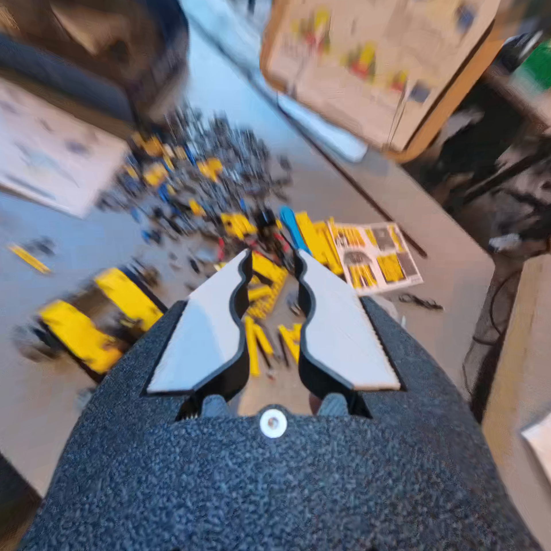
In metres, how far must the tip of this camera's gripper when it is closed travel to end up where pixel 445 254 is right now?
0.499

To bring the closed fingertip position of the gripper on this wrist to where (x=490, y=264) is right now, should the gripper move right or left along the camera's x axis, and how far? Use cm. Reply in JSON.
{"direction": "right", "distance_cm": 50.0}

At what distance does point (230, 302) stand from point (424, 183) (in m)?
2.136

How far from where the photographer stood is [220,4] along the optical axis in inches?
21.65

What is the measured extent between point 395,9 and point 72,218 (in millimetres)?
533

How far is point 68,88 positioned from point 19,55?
0.164 feet

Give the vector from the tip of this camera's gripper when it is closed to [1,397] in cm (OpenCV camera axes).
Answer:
(-24.4, 12.3, 5.4)

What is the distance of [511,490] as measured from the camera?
0.255m

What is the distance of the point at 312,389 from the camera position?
0.247ft

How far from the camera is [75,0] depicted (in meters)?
0.296

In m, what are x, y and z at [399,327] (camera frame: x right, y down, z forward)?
(0.044, 0.018, 0.083)

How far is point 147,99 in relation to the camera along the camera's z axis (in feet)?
1.158

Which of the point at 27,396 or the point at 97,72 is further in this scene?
the point at 97,72

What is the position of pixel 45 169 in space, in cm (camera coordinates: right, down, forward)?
(-28.4, -13.1, 28.5)

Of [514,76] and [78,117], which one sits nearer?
[78,117]

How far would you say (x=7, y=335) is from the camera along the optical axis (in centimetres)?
22.2

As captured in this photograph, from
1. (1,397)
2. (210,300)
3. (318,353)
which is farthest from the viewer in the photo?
(1,397)

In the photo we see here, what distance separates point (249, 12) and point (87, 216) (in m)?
0.678

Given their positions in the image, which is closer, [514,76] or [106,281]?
[106,281]

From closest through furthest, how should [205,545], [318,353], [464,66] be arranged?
[205,545], [318,353], [464,66]

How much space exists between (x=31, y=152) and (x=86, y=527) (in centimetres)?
41.4

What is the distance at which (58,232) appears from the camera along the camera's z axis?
26.8 centimetres

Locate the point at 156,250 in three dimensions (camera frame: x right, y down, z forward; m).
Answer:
(-0.153, -0.032, 0.297)

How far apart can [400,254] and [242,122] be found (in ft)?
1.277

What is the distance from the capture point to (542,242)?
6.214ft

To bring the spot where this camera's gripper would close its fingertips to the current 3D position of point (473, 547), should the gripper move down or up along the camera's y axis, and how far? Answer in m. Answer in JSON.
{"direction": "down", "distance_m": 0.057}

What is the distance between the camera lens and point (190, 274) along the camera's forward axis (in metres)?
0.301
